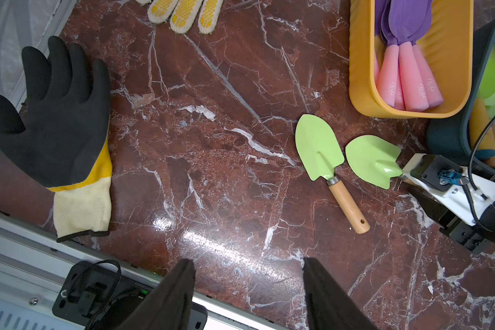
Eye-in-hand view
**Question:** Hand placement for shoving the light green shovel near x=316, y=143 toward the gripper: right or left side of it, from the camera's view?
**Answer:** Right

**Question:** If the camera panned left, would the matt plastic yellow tub near x=446, y=44's distance from the centre of the view grow?
**Answer:** Yes

